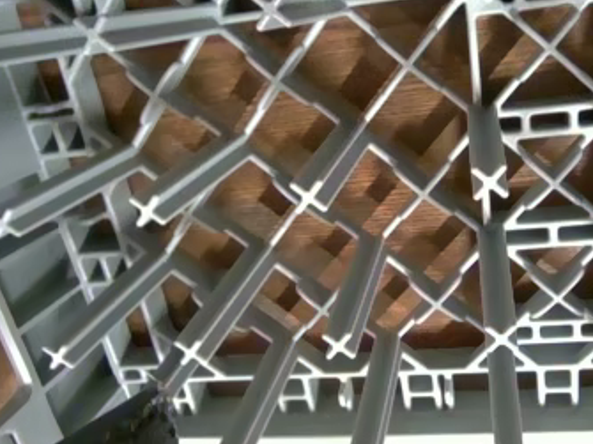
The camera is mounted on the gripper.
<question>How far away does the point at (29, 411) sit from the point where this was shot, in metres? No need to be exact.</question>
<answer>Roughly 0.28 metres</answer>
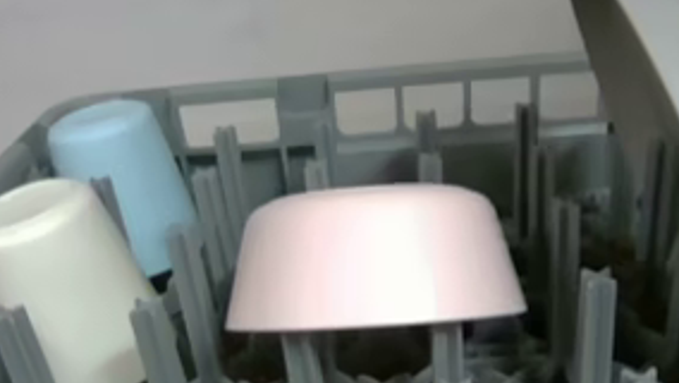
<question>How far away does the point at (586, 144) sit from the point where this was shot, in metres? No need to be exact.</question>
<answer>Roughly 0.44 metres</answer>
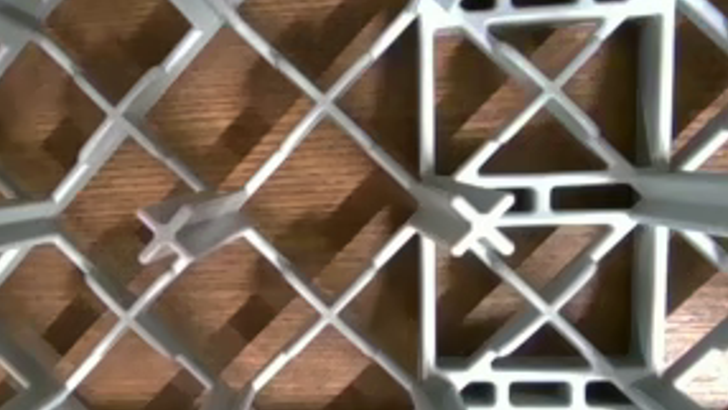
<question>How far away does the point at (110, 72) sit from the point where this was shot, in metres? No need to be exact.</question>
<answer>Roughly 0.23 metres</answer>
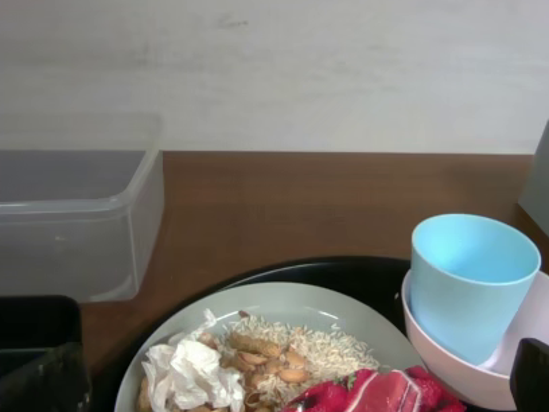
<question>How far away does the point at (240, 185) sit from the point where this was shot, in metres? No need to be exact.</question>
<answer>Roughly 0.54 metres</answer>
